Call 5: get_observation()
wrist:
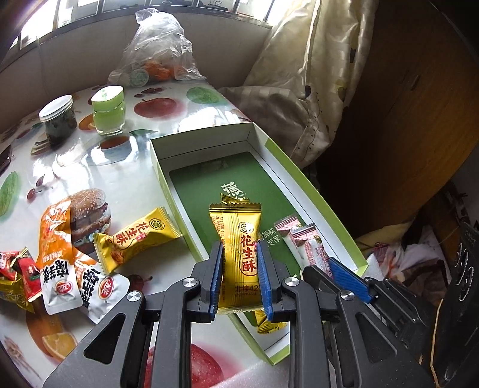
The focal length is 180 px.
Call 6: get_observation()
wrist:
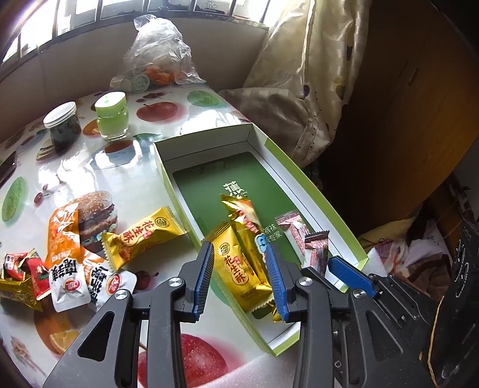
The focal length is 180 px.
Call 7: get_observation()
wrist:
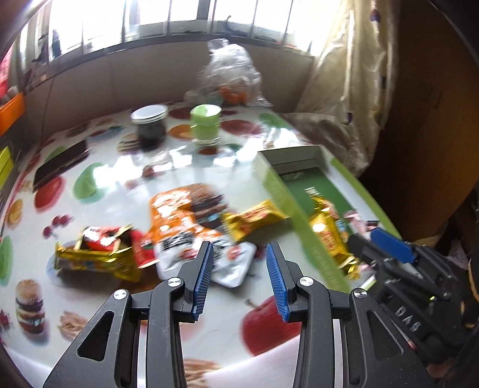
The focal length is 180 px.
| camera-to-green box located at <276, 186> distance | 242 millimeters. |
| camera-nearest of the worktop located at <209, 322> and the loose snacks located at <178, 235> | The worktop. |
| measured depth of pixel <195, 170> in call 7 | 283 millimeters. |
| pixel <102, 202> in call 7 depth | 217 millimeters. |
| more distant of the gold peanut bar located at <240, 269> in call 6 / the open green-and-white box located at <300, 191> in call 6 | The open green-and-white box. |
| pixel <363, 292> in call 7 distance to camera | 62 millimeters. |
